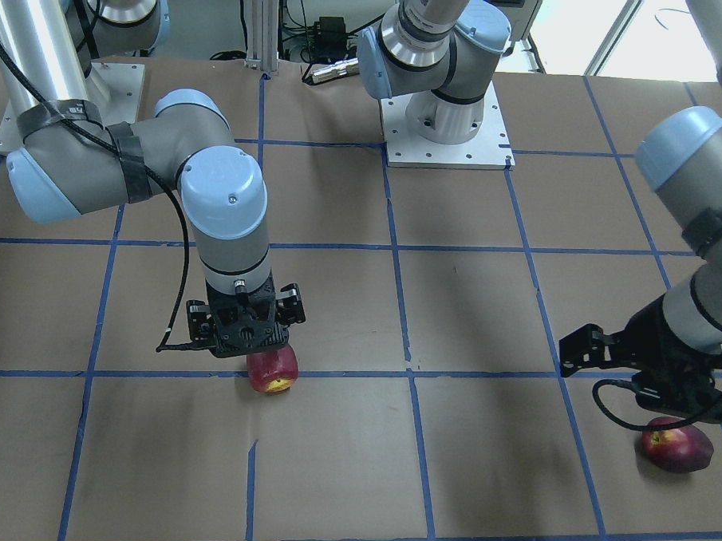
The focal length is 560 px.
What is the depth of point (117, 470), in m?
0.77
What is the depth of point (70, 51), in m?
0.55
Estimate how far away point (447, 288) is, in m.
0.95
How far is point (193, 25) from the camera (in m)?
2.30
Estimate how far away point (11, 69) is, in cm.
52.8
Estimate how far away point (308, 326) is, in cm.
89.8
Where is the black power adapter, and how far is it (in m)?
(329, 33), 2.235 m
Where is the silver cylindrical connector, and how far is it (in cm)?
(348, 68), 116.7 cm
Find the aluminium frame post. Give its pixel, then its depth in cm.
(262, 15), 108.5 cm
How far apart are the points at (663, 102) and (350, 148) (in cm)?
71.2
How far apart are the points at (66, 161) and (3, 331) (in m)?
0.45
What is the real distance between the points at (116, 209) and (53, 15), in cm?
47.8
